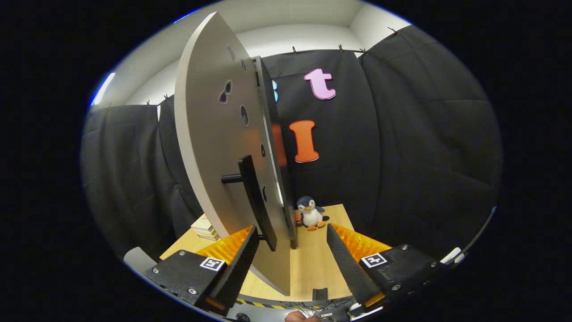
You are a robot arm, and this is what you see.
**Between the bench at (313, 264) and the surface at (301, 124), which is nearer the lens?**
The bench at (313, 264)

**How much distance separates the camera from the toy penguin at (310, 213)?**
69.9 centimeters

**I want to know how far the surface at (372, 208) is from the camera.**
92.9 centimeters

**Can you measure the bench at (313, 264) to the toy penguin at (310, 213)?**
29.8 centimeters

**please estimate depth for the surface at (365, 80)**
70.4 centimeters

